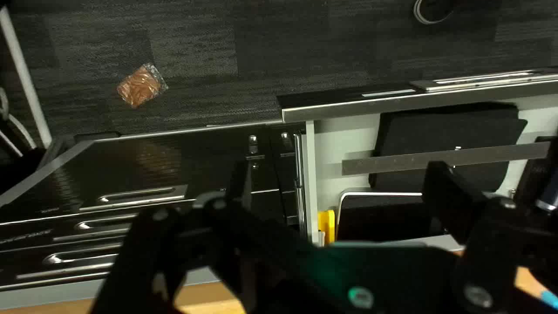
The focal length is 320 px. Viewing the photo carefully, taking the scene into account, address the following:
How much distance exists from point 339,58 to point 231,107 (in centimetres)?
44.4

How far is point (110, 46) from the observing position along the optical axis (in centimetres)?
112.1

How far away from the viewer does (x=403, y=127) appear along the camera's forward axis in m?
0.449

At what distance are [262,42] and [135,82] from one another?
488mm

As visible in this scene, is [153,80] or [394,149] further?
[153,80]

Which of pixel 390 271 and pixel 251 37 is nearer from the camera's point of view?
pixel 390 271

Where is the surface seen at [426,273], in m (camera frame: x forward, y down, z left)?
(0.084, 0.030, -0.038)

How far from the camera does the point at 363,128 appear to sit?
1.509 feet

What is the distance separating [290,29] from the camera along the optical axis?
113.8 cm

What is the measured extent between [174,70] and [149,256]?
1.184 metres

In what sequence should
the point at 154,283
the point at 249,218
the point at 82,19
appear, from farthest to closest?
the point at 82,19
the point at 249,218
the point at 154,283

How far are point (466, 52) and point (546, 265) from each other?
1.337 m

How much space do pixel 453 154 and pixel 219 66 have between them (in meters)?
0.907

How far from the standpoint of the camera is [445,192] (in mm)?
141

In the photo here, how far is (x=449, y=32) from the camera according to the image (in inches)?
46.75

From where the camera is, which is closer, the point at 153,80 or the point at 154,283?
the point at 154,283

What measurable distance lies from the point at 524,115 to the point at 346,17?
800 millimetres

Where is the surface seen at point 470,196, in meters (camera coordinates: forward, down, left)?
(0.125, 0.015, -0.074)

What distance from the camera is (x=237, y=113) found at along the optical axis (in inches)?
48.53

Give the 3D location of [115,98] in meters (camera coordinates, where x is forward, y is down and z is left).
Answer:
(1.186, -0.223, 0.611)

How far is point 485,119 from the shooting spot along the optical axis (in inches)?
17.74

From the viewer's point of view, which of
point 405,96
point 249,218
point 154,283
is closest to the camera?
point 154,283

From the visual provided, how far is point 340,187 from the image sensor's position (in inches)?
19.55
